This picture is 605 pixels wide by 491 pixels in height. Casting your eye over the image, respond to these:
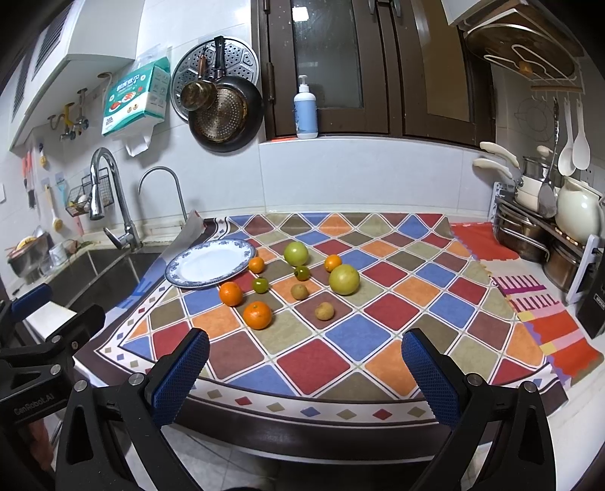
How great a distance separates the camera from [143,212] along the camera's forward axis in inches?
28.38

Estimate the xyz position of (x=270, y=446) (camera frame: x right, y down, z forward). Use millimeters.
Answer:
(-35, 185, 174)

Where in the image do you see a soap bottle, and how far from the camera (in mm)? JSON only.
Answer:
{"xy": [305, 110], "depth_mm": 527}

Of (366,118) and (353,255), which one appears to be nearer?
(353,255)

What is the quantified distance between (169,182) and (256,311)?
1.999 ft

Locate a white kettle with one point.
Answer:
(579, 212)

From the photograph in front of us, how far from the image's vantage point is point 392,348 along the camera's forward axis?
0.921 feet

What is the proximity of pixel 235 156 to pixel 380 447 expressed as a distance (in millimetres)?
707

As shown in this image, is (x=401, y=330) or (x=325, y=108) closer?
(x=401, y=330)

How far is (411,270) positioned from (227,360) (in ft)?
1.228

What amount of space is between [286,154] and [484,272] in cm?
57.3

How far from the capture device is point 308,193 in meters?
0.641

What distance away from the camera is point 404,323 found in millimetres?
317

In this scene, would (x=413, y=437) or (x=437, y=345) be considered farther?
(x=437, y=345)

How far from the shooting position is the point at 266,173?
62.2cm

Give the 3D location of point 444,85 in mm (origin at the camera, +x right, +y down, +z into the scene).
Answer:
(431, -542, 471)

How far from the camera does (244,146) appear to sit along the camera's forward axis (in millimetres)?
586

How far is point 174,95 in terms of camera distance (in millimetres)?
500

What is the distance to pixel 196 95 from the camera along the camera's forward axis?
0.427 metres
